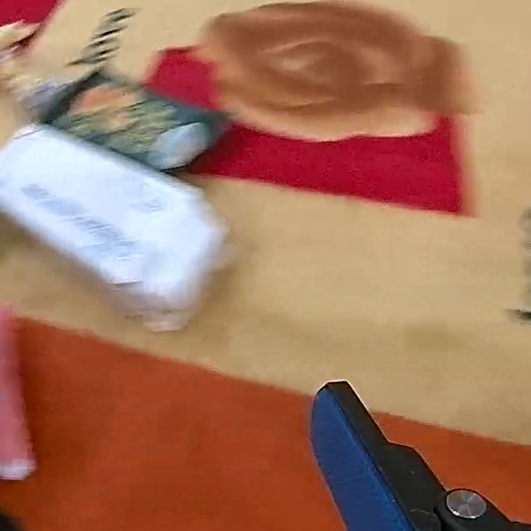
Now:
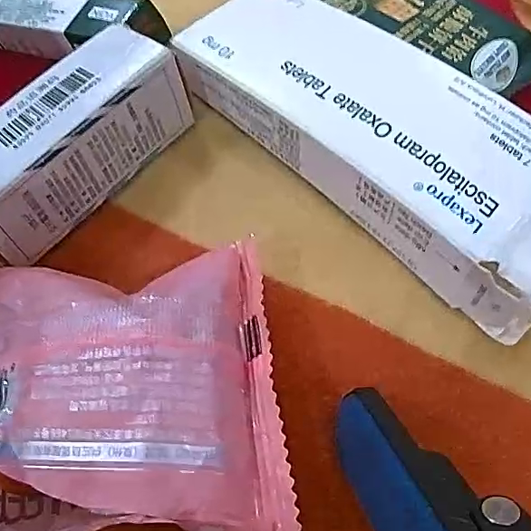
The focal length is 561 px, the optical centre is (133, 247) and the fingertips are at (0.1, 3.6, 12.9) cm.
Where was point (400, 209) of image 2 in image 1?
[84, 262]
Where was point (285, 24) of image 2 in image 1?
[32, 157]
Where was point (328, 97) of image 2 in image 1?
[48, 202]
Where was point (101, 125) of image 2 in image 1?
out of view
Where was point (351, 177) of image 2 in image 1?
[62, 248]
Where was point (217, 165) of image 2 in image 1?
[6, 254]
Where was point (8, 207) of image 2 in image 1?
out of view
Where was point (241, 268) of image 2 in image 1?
[4, 315]
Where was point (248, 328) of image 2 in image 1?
[6, 349]
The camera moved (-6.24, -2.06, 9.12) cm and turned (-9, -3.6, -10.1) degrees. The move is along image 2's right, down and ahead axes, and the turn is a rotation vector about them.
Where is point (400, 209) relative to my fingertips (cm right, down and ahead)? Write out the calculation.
Match in image 1: (84, 262)
Lens distortion: too large to triangulate
Estimated depth ≈ 11.4 cm
Right of the camera ≈ 5.9 cm
Down from the camera ≈ -0.8 cm
From the fingertips = (right, down, depth) - fingertips = (5.9, -0.8, 11.4) - (0.1, 3.6, 12.9) = (5.8, -4.4, -1.5) cm
Between the fingers? no
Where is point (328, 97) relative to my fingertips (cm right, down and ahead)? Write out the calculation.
Match in image 1: (48, 202)
Lens distortion: noticeable, but triangulation still works here
Without the rotation = (48, 202) rotated by (9, 3.6, 10.1) degrees = (99, 101)
Parallax in x = 99 - 328 = -229 px
Pixels from centre = 99 - 133 = -34 px
Depth = (focal length * move right - pixels from centre * move ahead) / parallax = (561 * (-6.24) - (-34) * 9.12) / (-229) = (-3500.64 - (-310.08)) / (-229) = -3190.56 / (-229) = 13.9 cm
Right of the camera ≈ 5.2 cm
Down from the camera ≈ -4.0 cm
From the fingertips = (right, down, depth) - fingertips = (5.2, -4.0, 13.9) - (0.1, 3.6, 12.9) = (5.1, -7.6, 1.0) cm
Between the fingers? no
